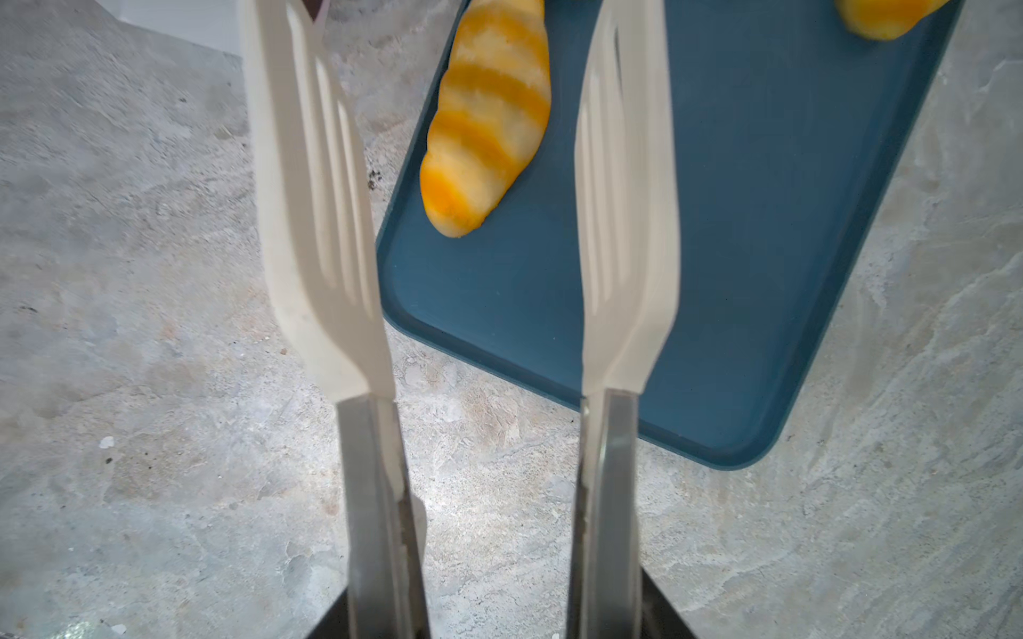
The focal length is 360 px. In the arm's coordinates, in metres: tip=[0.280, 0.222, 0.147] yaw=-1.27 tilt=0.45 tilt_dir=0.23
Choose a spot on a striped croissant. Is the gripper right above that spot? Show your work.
Striped croissant: pixel (488, 125)
Spot straight below the gripper: (482, 425)
Error right in the image ≈ 0.004 m
Error up in the image ≈ 0.154 m
Image right, in the arm's axes = (cos(yaw), sin(yaw)) = (cos(-1.27), sin(-1.27)) = (0.296, -0.955)
Image up, in the arm's axes = (-sin(yaw), cos(yaw)) = (0.955, 0.296)
Move = error right × image right + error up × image up = 0.004 × (0.296, -0.955) + 0.154 × (0.955, 0.296) = (0.148, 0.042) m
New position = tip + move = (0.280, 0.222) + (0.148, 0.042) = (0.428, 0.264) m
Distance to move = √(0.148² + 0.042²) = 0.154 m
Lined up (within 0.02 m)? 0.154 ≥ 0.02, so no
